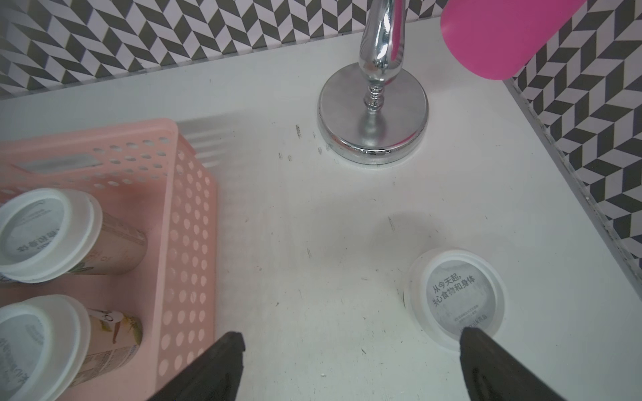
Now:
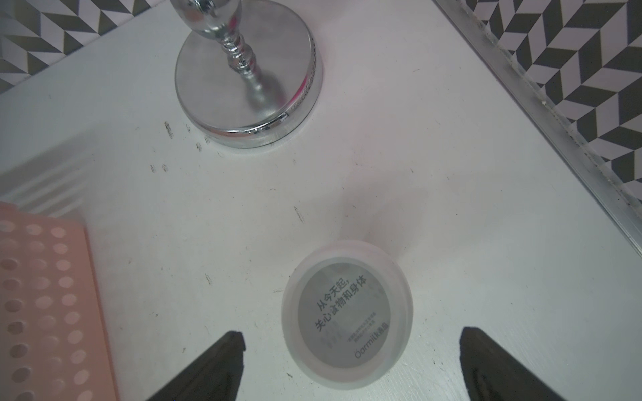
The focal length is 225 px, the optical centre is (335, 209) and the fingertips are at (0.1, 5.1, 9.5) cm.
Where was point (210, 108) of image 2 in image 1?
[336, 123]
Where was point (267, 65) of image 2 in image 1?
[389, 110]
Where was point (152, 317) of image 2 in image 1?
[256, 269]
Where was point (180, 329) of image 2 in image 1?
[277, 286]
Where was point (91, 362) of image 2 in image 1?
[207, 289]
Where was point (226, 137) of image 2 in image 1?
[346, 150]
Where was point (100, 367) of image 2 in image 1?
[210, 296]
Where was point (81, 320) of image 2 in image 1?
[207, 253]
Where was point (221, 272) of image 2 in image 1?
[320, 250]
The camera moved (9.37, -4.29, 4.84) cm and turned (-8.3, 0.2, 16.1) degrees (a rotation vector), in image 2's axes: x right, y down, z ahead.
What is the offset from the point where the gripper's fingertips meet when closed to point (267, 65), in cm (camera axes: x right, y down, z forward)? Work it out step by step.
Same point in image 1: (389, 110)
Lens distortion: small
With the camera's turn undone = (389, 110) rotated by (8.3, -0.2, -16.1) degrees = (356, 56)
Shift in x = 356 - 267 = 89 px
Pixels from centre = 356 - 335 = 21 px
Depth = (focal length × move right - pixels from centre × move ahead) / shift = (225 × 9.37 - 21 × 4.84) / 89 = (2108.25 - 101.64) / 89 = 2006.61 / 89 = 22.5 cm
Right of the camera ≈ -6.9 cm
Down from the camera ≈ -13.5 cm
From the fingertips = (right, down, depth) - fingertips = (-6.9, -13.5, 22.5) - (0.1, 5.1, 9.5) = (-7.0, -18.6, 13.0) cm
Between the fingers? no
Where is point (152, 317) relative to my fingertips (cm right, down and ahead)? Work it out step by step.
Same point in image 1: (256, 269)
Lens distortion: small
With the camera's turn undone = (256, 269) rotated by (8.3, -0.2, -16.1) degrees = (272, 254)
Shift in x = 272 - 152 = 120 px
Pixels from centre = 272 - 335 = -63 px
Depth = (focal length × move right - pixels from centre × move ahead) / shift = (225 × 9.37 - (-63) × 4.84) / 120 = (2108.25 - (-304.92)) / 120 = 2413.17 / 120 = 20.1 cm
Right of the camera ≈ -16.6 cm
Down from the camera ≈ 9.1 cm
From the fingertips = (right, down, depth) - fingertips = (-16.6, 9.1, 20.1) - (0.1, 5.1, 9.5) = (-16.7, 4.0, 10.6) cm
Between the fingers? no
